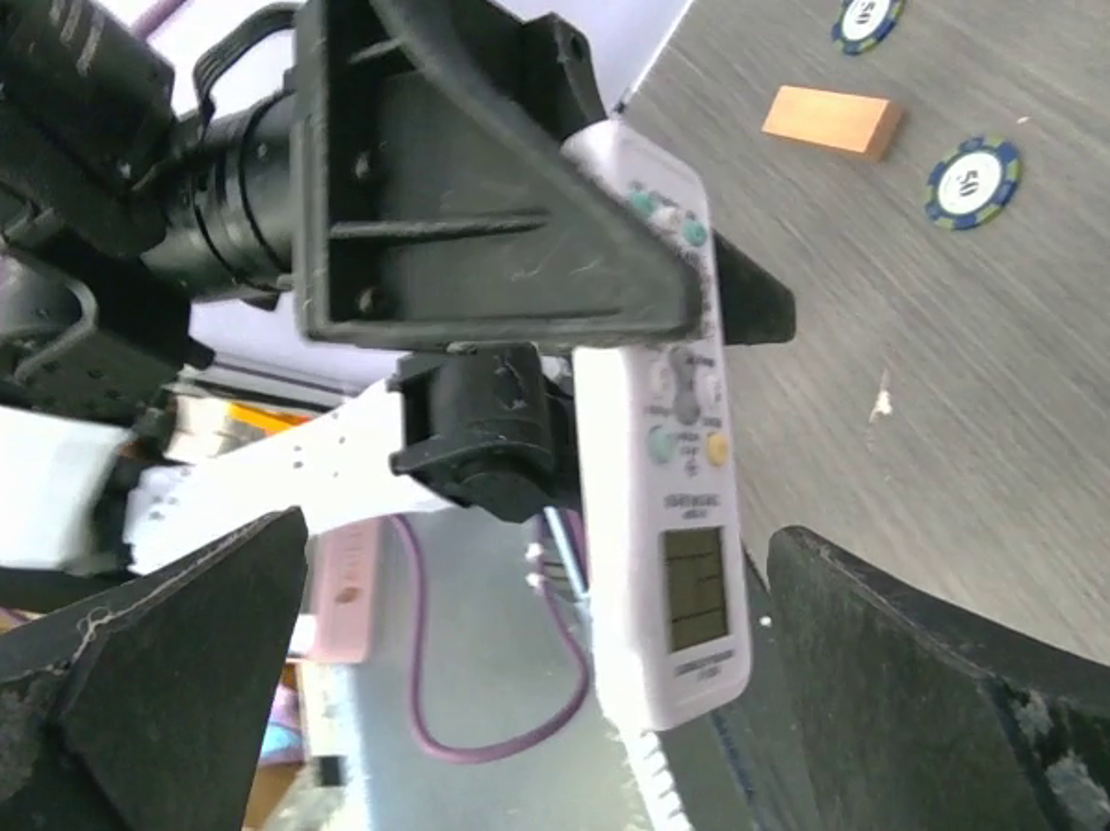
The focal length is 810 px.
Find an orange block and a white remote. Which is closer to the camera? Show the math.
Orange block: at (841, 121), depth: about 38.8 cm
White remote: at (667, 566), depth: about 16.0 cm
Compare the depths: 16.0 < 38.8
Closer: white remote
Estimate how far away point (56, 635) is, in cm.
8.8
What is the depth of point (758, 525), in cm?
40.4
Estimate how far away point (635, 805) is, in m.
0.43
